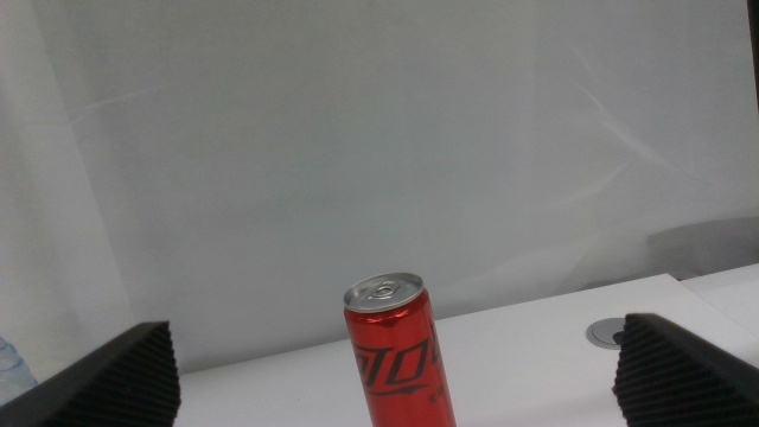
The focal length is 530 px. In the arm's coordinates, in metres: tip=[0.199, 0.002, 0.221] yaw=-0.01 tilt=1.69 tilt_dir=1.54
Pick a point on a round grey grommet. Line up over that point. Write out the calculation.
Round grey grommet: at (605, 332)
Spot straight below the gripper: below the image
Offset right in the image ~ 0.167 m
Offset up in the image ~ 0.361 m
Image right, in the arm's axes = (cos(yaw), sin(yaw)) = (cos(-0.01), sin(-0.01)) = (1.000, -0.010)
Image up, in the arm's axes = (-sin(yaw), cos(yaw)) = (0.010, 1.000)
Move = offset right * image right + offset up * image up = 0.167 * (1.000, -0.010) + 0.361 * (0.010, 1.000) = (0.171, 0.359) m
Goal = tip + move = (0.199, 0.002) + (0.171, 0.359) = (0.370, 0.361) m
Distance to move = sqrt(0.171**2 + 0.359**2) = 0.398 m
Already lined up (within 0.02 m)? 0.398 >= 0.02, so no
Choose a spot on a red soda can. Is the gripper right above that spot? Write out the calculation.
Red soda can: at (388, 310)
Spot straight below the gripper: below the image
Offset right in the image ~ -0.014 m
Offset up in the image ~ 0.171 m
Image right, in the arm's axes = (cos(yaw), sin(yaw)) = (cos(-0.01), sin(-0.01)) = (1.000, -0.010)
Image up, in the arm's axes = (-sin(yaw), cos(yaw)) = (0.010, 1.000)
Move = offset right * image right + offset up * image up = -0.014 * (1.000, -0.010) + 0.171 * (0.010, 1.000) = (-0.012, 0.171) m
Goal = tip + move = (0.199, 0.002) + (-0.012, 0.171) = (0.187, 0.173) m
Distance to move = sqrt((-0.012)**2 + 0.171**2) = 0.171 m
Lined up (within 0.02 m)? 0.171 >= 0.02, so no
